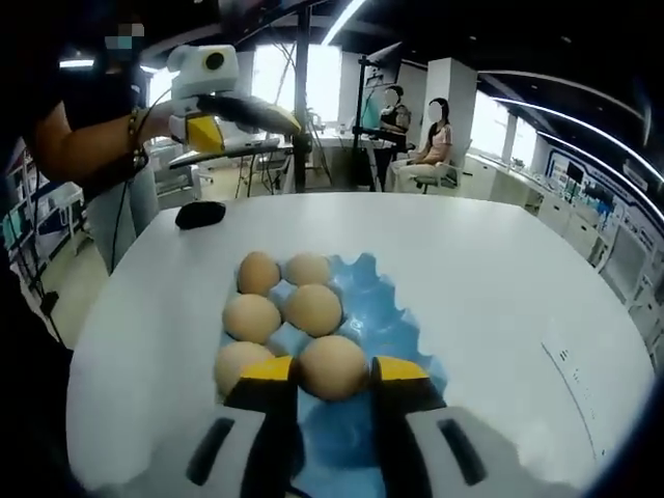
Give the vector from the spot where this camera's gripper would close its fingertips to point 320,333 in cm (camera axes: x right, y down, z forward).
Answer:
(-2.1, -0.3, 1.0)

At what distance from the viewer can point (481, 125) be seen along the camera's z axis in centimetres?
372.4

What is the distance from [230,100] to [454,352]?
13.41 inches

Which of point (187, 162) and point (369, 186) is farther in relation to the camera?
point (369, 186)

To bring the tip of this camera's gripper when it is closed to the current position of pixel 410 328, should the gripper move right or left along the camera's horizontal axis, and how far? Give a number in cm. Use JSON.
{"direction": "right", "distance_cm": 4.6}

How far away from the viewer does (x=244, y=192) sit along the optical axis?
8.311 ft

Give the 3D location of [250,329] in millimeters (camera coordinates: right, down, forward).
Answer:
(-55, 49, 129)

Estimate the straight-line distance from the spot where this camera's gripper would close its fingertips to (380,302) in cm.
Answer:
6.3

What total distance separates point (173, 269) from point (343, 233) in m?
0.251

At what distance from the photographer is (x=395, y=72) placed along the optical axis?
3.258 ft

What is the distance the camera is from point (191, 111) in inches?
5.78

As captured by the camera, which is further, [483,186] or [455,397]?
[483,186]

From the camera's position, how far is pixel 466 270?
0.880ft

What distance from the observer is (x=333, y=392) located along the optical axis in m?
0.099

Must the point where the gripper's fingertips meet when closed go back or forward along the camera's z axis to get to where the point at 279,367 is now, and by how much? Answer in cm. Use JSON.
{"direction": "back", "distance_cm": 3.4}

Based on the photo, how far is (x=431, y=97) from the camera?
303.6cm

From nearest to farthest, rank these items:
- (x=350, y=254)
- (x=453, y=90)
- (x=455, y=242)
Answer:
(x=350, y=254) < (x=455, y=242) < (x=453, y=90)

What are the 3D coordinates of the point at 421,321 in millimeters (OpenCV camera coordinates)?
(86, 66, 197)

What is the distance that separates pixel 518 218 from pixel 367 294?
63.6 centimetres

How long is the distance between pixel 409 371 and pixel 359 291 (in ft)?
0.379

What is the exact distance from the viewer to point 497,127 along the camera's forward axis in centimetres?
377.8

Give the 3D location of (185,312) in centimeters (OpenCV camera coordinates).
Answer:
(-15.5, 6.0, 18.0)

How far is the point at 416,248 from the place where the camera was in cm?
30.4

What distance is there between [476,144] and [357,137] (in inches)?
179.04

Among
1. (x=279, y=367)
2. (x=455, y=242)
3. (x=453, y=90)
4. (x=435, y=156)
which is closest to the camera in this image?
(x=279, y=367)

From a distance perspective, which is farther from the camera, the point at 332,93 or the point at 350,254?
the point at 332,93

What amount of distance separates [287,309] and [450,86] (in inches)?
171.35
